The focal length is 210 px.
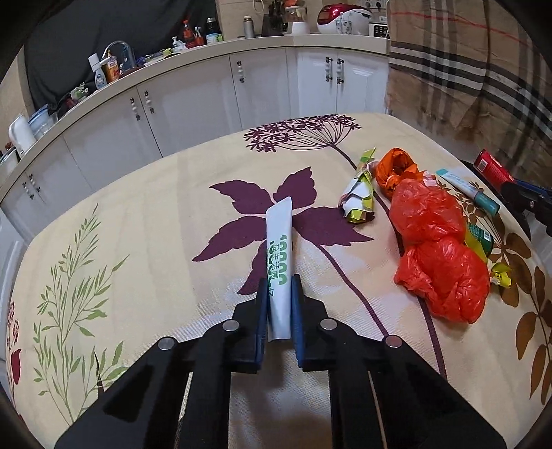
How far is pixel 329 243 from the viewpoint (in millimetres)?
143

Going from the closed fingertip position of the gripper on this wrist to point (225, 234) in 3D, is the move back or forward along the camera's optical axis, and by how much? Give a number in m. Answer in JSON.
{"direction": "forward", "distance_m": 0.026}

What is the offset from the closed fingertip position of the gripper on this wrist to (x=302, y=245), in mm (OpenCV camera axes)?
(16, -26, 15)

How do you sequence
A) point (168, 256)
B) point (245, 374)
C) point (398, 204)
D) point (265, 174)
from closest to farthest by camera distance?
point (245, 374), point (398, 204), point (168, 256), point (265, 174)

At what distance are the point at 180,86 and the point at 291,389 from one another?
41.29 inches

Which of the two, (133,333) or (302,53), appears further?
(302,53)

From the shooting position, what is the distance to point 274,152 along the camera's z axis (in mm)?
225

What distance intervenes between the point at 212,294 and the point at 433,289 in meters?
0.136

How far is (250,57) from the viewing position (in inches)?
29.26

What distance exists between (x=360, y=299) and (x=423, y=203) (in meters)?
0.069

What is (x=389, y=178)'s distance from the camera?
0.503 ft

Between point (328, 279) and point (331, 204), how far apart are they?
0.221 ft

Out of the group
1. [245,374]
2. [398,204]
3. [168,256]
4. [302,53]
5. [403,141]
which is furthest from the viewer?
[302,53]

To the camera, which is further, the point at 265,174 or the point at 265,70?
the point at 265,70

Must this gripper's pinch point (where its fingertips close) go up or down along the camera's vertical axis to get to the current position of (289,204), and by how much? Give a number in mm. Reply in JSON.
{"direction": "up", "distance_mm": 54}

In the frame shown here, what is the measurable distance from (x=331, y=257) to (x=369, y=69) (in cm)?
78.0

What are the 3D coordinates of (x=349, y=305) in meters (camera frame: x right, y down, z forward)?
(0.042, 0.044, 0.116)

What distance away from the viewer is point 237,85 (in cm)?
83.0

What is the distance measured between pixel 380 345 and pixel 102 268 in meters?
0.216

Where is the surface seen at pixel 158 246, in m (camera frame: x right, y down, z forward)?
(-0.100, 0.012, 0.155)

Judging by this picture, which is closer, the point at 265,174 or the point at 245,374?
the point at 245,374

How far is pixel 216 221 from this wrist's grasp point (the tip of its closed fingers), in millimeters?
75

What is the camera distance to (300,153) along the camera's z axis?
21.9 centimetres

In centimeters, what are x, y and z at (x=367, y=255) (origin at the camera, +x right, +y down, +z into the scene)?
(6.0, 1.6, 13.4)

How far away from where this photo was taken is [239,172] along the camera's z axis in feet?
0.677

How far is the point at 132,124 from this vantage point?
0.696m

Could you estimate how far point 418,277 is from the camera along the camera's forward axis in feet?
0.341
